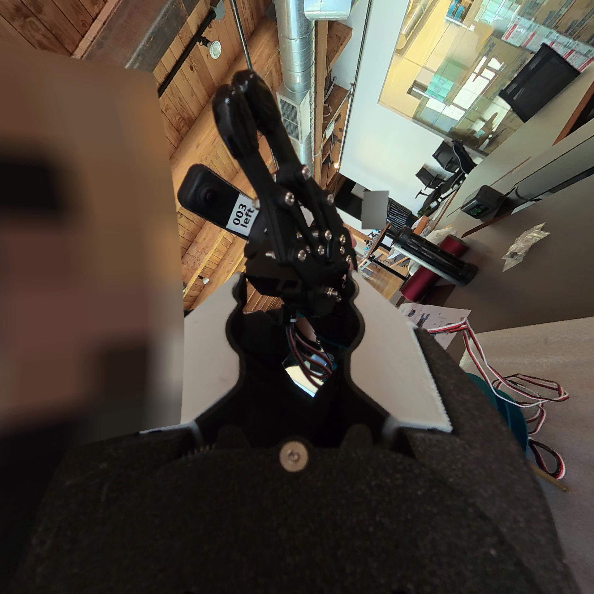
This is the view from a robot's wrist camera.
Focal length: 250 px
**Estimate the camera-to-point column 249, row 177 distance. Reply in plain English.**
The camera is 9 centimeters from point column 249, row 177.

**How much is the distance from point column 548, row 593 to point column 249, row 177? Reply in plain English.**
Around 12 centimeters.

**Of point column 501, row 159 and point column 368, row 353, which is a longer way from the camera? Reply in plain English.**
Point column 501, row 159 sits farther back.

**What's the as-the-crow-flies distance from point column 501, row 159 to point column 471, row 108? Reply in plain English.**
Roughly 320 centimeters.

